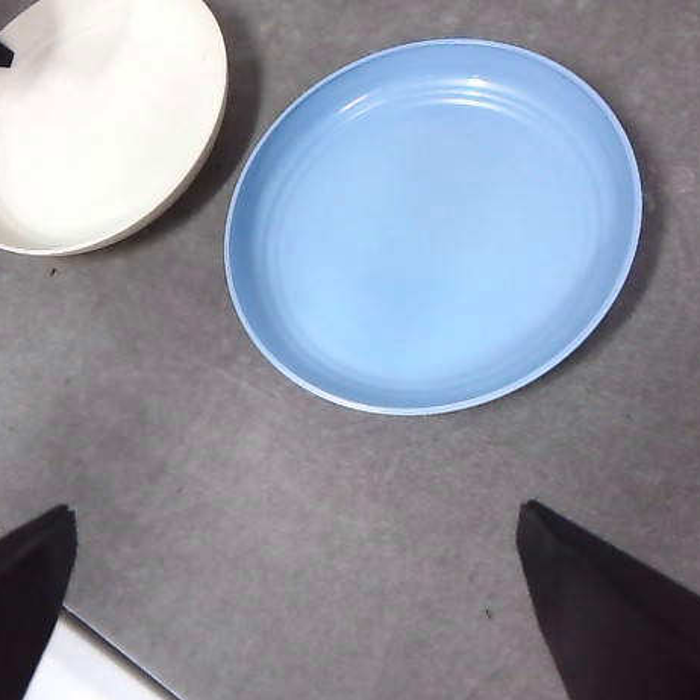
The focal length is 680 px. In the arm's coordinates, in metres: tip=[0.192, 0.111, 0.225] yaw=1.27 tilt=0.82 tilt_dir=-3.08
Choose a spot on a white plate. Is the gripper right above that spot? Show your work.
White plate: at (70, 144)
Going straight down, the gripper lands at: (458, 591)
Error right in the image ≈ -0.216 m
Error up in the image ≈ 0.271 m
Image right, in the arm's axes = (cos(yaw), sin(yaw)) = (cos(1.27), sin(1.27)) = (0.296, 0.955)
Image up, in the arm's axes = (-sin(yaw), cos(yaw)) = (-0.955, 0.296)
Move = error right × image right + error up × image up = -0.216 × (0.296, 0.955) + 0.271 × (-0.955, 0.296) = (-0.323, -0.126) m
Goal = tip + move = (0.192, 0.111) + (-0.323, -0.126) = (-0.131, -0.015) m
Length of the move = √((-0.323)² + (-0.126)²) = 0.347 m
Lined up (within 0.02 m)? 0.347 ≥ 0.02, so no
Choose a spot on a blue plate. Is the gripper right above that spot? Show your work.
Blue plate: at (434, 218)
Going straight down, the gripper lands at: (458, 591)
Error right in the image ≈ 0.004 m
Error up in the image ≈ 0.181 m
Image right, in the arm's axes = (cos(yaw), sin(yaw)) = (cos(1.27), sin(1.27)) = (0.296, 0.955)
Image up, in the arm's axes = (-sin(yaw), cos(yaw)) = (-0.955, 0.296)
Move = error right × image right + error up × image up = 0.004 × (0.296, 0.955) + 0.181 × (-0.955, 0.296) = (-0.172, 0.057) m
Goal = tip + move = (0.192, 0.111) + (-0.172, 0.057) = (0.020, 0.168) m
Length of the move = √((-0.172)² + 0.057²) = 0.181 m
Lined up (within 0.02 m)? 0.181 ≥ 0.02, so no
